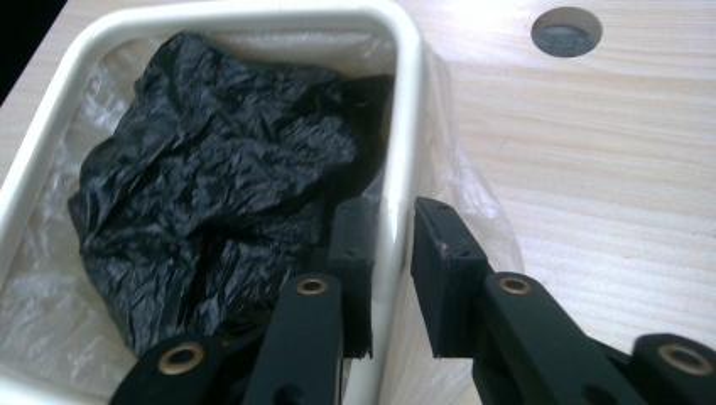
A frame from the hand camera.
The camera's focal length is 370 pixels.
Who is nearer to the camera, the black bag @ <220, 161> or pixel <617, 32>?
black bag @ <220, 161>
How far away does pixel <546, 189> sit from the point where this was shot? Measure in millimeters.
246
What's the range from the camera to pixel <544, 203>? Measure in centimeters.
24.3
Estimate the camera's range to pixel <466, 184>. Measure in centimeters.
25.8
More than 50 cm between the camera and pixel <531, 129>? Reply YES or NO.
NO
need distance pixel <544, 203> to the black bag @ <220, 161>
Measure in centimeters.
20.9
